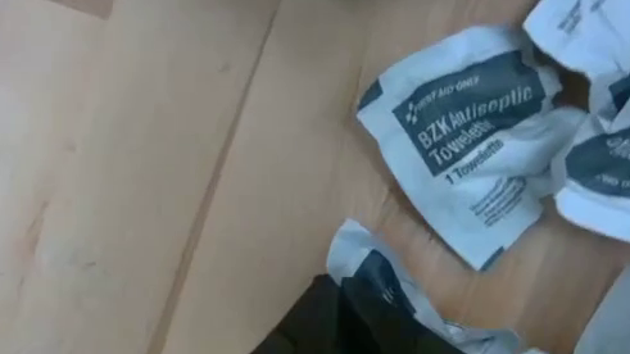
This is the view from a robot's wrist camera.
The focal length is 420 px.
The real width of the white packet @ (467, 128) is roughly 4.5 centimetres.
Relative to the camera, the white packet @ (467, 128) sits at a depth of 9.9 centimetres.
